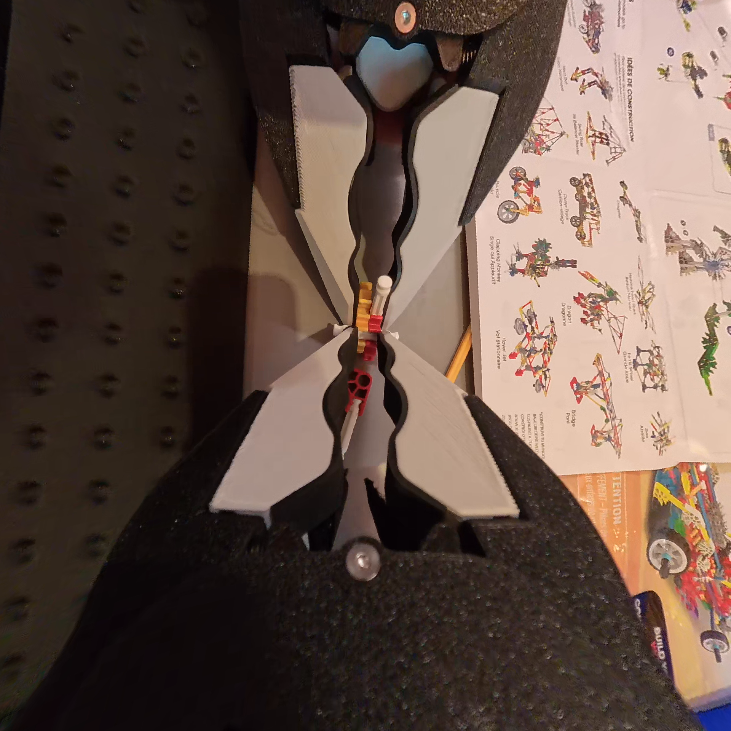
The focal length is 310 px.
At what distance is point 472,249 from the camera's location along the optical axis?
0.582 ft

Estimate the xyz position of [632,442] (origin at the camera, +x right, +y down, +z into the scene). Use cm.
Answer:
(15.7, 4.5, 18.0)

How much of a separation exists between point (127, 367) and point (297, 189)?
0.101 m

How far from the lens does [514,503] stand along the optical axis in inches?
2.56

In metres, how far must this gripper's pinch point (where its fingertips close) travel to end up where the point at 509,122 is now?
0.095

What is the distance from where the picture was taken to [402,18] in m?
0.083

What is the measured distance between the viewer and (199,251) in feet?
0.454

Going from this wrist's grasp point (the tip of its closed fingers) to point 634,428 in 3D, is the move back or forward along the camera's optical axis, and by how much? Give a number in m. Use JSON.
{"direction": "forward", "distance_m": 0.028}

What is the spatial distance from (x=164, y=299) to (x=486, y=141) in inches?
5.51

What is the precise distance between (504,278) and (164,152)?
179mm

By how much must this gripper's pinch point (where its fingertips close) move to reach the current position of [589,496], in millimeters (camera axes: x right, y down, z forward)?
(128, 90, 24)

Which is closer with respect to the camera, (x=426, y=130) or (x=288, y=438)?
(x=288, y=438)

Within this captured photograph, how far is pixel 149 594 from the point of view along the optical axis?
1.98 inches

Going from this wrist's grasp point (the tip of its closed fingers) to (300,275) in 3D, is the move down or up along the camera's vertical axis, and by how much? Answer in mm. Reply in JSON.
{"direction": "up", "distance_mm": 34}

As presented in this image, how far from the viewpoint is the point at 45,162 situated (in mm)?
127

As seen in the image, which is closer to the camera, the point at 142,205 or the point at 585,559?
the point at 585,559

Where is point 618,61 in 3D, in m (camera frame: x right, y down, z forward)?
(0.179, -0.215, 0.217)

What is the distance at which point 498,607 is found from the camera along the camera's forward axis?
0.046 m

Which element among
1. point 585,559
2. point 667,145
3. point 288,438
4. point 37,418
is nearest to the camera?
point 585,559

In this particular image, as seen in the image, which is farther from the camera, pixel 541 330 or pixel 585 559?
pixel 541 330

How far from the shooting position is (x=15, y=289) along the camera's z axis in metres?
0.122

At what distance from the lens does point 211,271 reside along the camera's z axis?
0.140 meters

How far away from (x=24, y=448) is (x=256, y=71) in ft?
0.523

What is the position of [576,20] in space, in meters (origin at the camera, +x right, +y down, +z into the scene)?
(0.141, -0.230, 0.205)

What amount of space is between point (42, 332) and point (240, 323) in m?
0.074

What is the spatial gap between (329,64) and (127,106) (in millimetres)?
105

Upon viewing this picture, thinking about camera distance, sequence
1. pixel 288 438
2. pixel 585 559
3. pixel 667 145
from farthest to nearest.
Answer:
pixel 667 145, pixel 288 438, pixel 585 559
